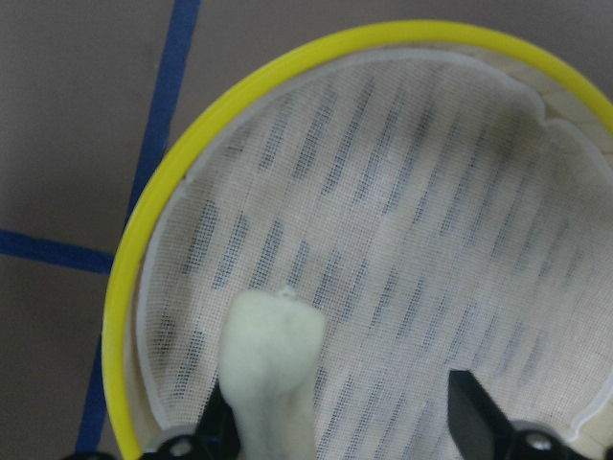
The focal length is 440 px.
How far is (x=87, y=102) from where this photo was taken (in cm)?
18.4

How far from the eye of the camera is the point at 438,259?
0.208m

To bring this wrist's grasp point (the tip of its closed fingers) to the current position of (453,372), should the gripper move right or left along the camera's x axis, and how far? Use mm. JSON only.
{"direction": "right", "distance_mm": 35}

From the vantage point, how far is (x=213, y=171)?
0.175m

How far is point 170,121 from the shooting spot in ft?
0.626

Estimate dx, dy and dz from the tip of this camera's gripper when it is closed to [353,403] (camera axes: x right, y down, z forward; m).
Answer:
(0.009, 0.025, 0.051)

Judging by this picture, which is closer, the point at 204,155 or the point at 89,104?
the point at 204,155

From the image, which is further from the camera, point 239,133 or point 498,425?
point 239,133

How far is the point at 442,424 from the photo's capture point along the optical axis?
0.221 meters

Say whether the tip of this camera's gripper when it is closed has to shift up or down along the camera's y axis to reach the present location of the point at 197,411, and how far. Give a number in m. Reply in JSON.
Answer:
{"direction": "down", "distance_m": 0.021}

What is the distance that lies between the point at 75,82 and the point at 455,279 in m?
0.188

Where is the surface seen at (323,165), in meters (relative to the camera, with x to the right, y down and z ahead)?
(0.005, -0.027, 0.190)

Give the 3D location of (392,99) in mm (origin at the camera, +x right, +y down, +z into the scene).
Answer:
(35, -55, 188)

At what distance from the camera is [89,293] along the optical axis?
0.195 metres

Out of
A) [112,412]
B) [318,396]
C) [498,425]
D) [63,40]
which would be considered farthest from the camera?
[318,396]

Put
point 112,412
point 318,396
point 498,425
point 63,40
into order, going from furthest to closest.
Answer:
1. point 318,396
2. point 63,40
3. point 112,412
4. point 498,425

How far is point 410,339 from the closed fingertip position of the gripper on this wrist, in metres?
0.063

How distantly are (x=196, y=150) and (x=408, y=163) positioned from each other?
0.313 feet

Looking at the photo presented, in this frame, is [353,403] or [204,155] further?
[353,403]

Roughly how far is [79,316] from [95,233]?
38mm

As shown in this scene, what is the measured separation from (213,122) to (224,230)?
50 mm

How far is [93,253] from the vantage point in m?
0.193

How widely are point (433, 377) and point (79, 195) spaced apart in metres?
0.183

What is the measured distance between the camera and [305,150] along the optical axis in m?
0.185

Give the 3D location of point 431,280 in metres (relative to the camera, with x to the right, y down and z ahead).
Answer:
(0.057, 0.024, 0.209)

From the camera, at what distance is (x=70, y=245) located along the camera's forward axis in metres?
0.191

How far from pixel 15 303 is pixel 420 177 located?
185mm
